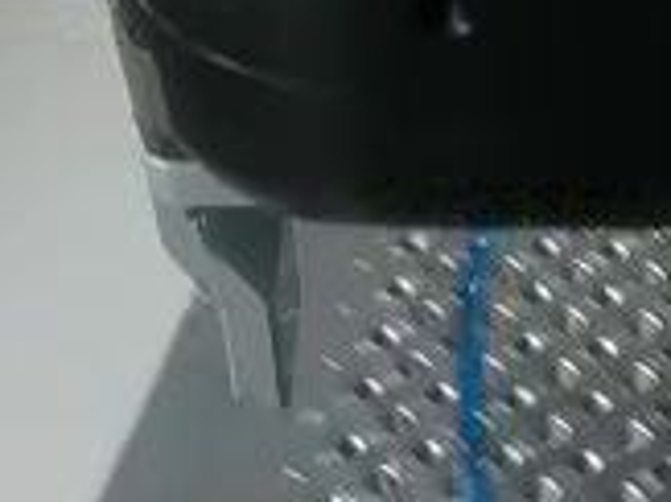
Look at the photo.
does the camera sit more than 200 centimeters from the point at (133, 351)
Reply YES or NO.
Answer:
NO.
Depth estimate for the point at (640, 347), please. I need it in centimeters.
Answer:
Maybe 32.4 centimeters.
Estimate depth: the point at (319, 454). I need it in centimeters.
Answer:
Depth: 31.5 centimeters.
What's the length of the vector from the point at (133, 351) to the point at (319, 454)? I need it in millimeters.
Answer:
~1086 millimeters
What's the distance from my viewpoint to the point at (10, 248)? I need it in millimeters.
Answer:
The camera is 1537 millimeters from the point at (10, 248).
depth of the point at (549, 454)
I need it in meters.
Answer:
Somewhere near 0.300 meters.
